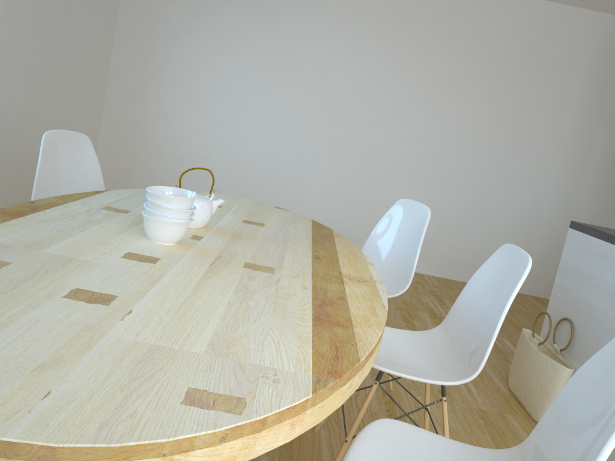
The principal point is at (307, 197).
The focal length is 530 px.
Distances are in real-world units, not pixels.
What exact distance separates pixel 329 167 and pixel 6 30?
281cm

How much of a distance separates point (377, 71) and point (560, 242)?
7.85 feet

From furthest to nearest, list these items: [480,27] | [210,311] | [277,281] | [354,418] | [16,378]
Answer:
[480,27] → [354,418] → [277,281] → [210,311] → [16,378]

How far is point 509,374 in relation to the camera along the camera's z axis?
2.88m

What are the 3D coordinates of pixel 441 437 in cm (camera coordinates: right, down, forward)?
(33, 59, 131)

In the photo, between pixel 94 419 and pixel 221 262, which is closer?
pixel 94 419

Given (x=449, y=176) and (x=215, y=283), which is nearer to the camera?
(x=215, y=283)

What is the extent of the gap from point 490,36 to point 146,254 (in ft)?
14.2

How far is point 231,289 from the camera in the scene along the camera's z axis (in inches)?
51.3

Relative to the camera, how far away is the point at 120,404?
0.73 metres

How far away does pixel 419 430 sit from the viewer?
51.8 inches

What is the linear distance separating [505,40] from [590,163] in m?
1.41

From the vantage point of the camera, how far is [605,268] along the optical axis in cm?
243

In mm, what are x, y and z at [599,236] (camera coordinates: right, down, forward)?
(1389, 187, 2526)

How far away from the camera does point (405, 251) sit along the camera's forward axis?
2.60 metres

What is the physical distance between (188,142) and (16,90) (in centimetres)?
172

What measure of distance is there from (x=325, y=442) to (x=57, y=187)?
67.6 inches

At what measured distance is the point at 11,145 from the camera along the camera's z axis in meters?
3.56

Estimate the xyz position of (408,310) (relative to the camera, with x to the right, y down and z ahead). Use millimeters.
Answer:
(742, 829, 3895)

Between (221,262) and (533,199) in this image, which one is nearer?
(221,262)

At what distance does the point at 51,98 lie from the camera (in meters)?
3.97

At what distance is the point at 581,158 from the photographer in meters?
5.00

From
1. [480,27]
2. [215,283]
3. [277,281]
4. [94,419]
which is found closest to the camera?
[94,419]
